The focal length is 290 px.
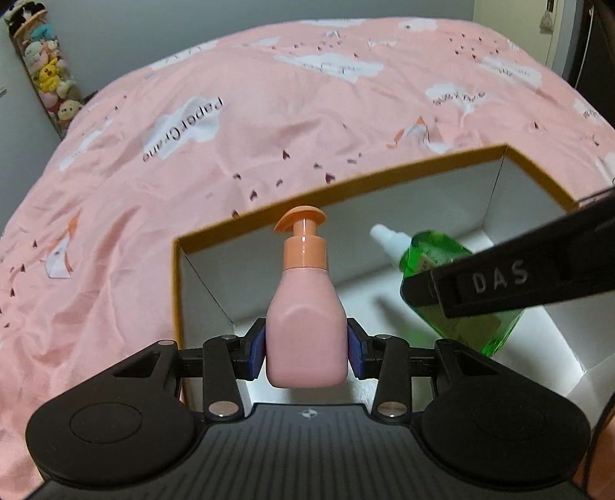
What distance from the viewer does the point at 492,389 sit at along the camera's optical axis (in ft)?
0.192

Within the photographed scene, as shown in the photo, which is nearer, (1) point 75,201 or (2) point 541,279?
(2) point 541,279

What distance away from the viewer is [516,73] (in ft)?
1.724

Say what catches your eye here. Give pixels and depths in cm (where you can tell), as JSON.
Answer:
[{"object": "pink pump bottle", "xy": [306, 315], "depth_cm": 12.0}, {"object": "green bottle", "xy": [434, 262]}, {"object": "pink quilt", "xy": [269, 115], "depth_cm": 39.2}]

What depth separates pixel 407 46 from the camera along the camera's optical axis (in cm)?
64.0

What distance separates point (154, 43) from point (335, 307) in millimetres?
2009

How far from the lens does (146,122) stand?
42.7 cm

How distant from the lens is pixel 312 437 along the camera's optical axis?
2.07 inches

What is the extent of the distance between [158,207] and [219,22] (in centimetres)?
172.9

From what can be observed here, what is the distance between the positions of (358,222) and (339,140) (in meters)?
0.196

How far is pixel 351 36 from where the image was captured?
691mm

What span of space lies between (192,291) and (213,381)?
0.125 metres

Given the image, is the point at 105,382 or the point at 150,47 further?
the point at 150,47

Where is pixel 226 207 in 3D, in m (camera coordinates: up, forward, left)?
(0.050, 0.284, 0.086)

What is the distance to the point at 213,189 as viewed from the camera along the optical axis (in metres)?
0.320

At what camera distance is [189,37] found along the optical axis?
129.4 centimetres

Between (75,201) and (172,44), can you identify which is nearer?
(75,201)

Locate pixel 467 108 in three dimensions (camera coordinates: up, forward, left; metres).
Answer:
(0.283, 0.436, -0.302)
